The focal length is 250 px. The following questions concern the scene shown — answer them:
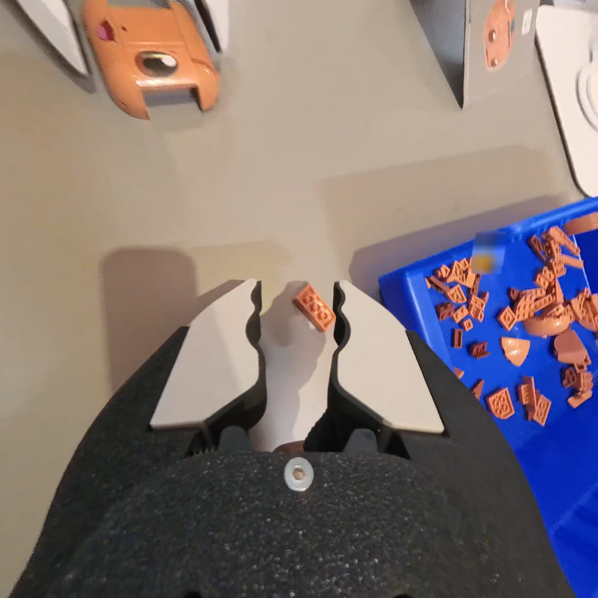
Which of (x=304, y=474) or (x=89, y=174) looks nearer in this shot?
(x=304, y=474)

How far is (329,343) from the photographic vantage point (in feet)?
0.60

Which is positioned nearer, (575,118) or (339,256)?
(339,256)

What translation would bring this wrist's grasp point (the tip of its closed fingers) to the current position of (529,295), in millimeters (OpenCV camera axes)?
(217, 5, 92)

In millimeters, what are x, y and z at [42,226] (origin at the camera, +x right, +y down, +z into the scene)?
(-139, -39, 136)

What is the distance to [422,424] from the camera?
0.06 m

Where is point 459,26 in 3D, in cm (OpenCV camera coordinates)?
(16.0, -27.1, 25.0)

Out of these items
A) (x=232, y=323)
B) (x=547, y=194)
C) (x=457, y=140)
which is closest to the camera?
(x=232, y=323)

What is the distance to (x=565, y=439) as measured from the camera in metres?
0.23

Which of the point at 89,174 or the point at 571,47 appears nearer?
the point at 89,174

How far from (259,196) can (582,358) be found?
0.34 m

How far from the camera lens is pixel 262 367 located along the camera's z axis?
7.8 centimetres

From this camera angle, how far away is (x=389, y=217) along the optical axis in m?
0.21

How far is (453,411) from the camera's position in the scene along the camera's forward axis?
0.218 feet

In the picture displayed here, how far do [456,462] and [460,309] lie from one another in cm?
19.3

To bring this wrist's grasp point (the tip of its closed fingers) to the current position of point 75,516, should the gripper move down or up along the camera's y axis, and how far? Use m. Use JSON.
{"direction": "down", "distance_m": 0.049}

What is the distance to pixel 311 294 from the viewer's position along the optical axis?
17.8 cm

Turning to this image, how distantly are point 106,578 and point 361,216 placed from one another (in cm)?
21.0

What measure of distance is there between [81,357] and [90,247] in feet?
0.20

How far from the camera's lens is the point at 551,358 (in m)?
0.25

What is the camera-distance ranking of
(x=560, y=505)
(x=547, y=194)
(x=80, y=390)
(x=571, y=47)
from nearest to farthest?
(x=80, y=390) → (x=560, y=505) → (x=547, y=194) → (x=571, y=47)

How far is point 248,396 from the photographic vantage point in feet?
0.23

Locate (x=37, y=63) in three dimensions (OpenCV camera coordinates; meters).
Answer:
(-0.146, -0.132, 0.140)

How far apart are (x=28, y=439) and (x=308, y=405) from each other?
152 mm

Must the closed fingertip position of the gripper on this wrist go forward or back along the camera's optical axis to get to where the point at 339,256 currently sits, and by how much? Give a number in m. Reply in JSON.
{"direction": "forward", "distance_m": 0.046}

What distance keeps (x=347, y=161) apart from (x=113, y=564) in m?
0.23

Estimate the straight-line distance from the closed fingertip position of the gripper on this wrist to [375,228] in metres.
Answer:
0.10
